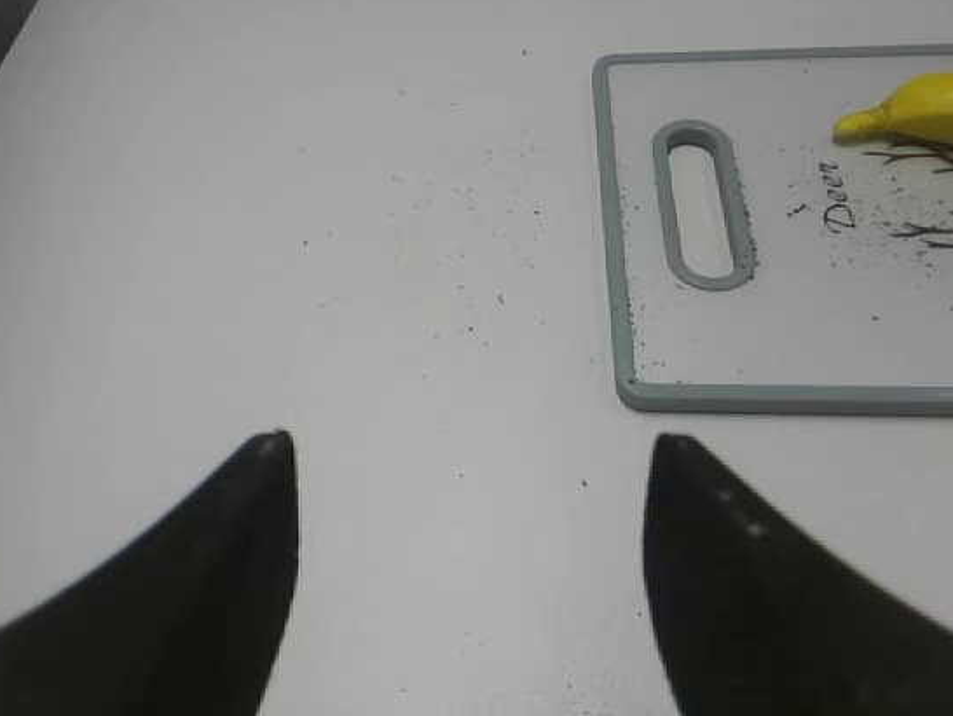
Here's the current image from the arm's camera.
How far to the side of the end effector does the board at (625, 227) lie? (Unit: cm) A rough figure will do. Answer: right: 8 cm
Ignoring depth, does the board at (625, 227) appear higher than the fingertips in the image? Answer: yes
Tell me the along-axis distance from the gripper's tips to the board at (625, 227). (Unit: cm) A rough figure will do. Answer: 30 cm
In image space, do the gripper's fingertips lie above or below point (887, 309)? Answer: below
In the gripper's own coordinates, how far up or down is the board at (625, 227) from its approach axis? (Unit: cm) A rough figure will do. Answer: down: 6 cm
